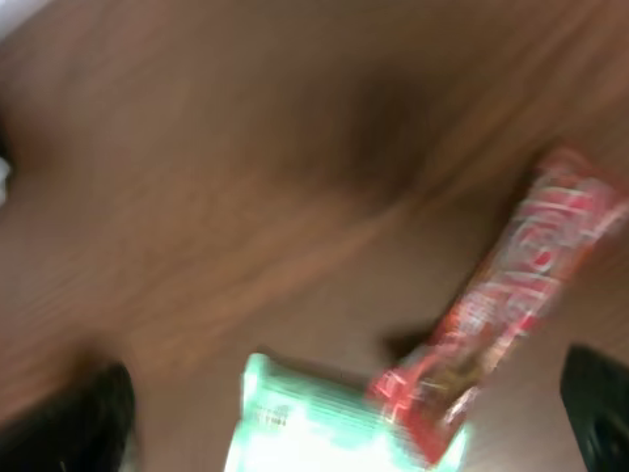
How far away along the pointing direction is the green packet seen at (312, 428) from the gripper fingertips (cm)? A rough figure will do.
About 10 cm
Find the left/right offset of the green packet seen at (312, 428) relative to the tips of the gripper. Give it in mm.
Left by 14 mm
